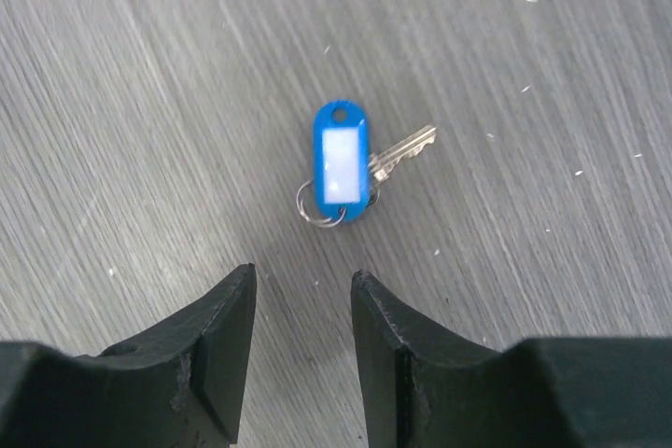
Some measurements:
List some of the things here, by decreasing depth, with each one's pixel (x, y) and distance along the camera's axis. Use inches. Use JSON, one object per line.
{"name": "silver metal key", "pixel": [380, 166], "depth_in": 6.6}
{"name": "blue key tag", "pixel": [341, 147], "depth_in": 6.2}

